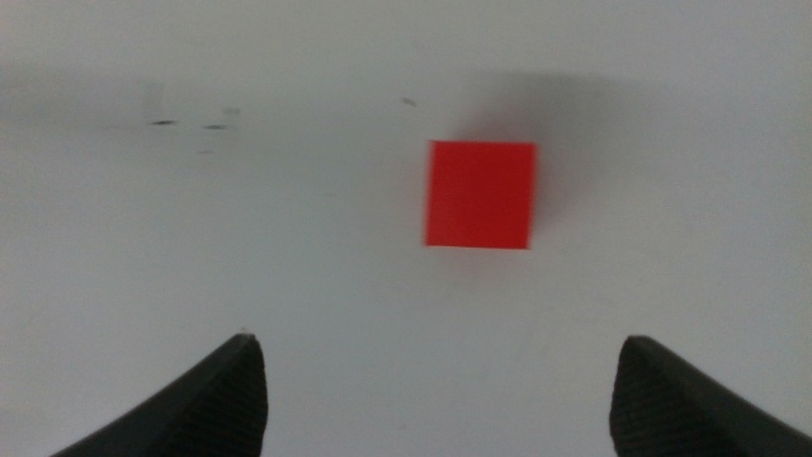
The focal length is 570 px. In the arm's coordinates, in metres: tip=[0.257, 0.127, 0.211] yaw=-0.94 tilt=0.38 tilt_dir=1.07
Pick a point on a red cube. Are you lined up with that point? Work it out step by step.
Red cube: pixel (480, 172)
Where the gripper would land: (480, 280)
Gap right in the picture ≈ 0.001 m
Gap up in the picture ≈ 0.056 m
Picture right, in the arm's axes = (cos(yaw), sin(yaw)) = (cos(-0.94), sin(-0.94)) = (0.590, -0.808)
Picture up, in the arm's axes = (-sin(yaw), cos(yaw)) = (0.808, 0.590)
Move = gap right × picture right + gap up × picture up = 0.001 × (0.590, -0.808) + 0.056 × (0.808, 0.590) = (0.046, 0.032) m
New position = tip + move = (0.257, 0.127) + (0.046, 0.032) = (0.303, 0.159) m
Distance to move = √(0.046² + 0.032²) = 0.056 m
Lined up (within 0.02 m)? 0.056 ≥ 0.02, so no
